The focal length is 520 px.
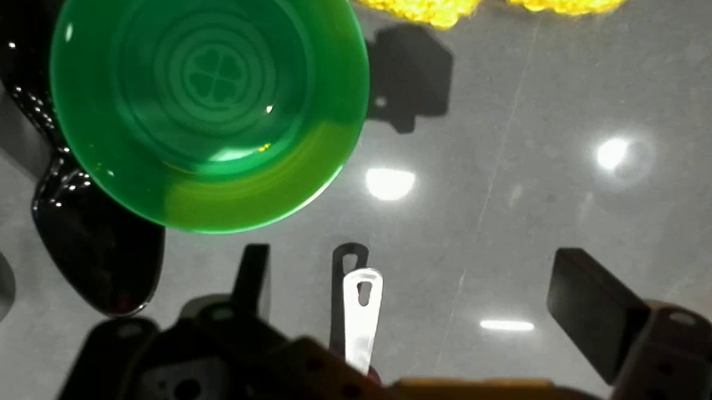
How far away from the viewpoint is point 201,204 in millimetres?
226

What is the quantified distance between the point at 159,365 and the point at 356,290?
0.18 metres

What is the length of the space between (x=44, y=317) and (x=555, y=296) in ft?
0.79

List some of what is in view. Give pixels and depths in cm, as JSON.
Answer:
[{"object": "black spoon", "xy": [98, 247], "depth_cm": 22.1}]

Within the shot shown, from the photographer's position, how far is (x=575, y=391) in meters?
0.10

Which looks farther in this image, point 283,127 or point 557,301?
point 283,127

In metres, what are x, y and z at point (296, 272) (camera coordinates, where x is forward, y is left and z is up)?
(0.287, 0.033, -0.040)

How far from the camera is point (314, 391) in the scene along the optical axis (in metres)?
0.08

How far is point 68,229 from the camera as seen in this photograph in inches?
8.67

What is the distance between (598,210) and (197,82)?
24.4 cm

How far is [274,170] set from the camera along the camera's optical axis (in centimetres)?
24.2

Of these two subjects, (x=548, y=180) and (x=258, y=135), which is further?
(x=548, y=180)

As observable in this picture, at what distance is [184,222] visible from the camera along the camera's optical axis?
0.700 ft

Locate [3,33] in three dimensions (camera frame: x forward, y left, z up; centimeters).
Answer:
(19.4, 13.6, 6.5)

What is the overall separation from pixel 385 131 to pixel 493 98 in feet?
0.20

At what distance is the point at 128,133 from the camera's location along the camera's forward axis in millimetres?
224

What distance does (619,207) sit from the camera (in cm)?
33.0

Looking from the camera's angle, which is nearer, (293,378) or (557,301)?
(293,378)
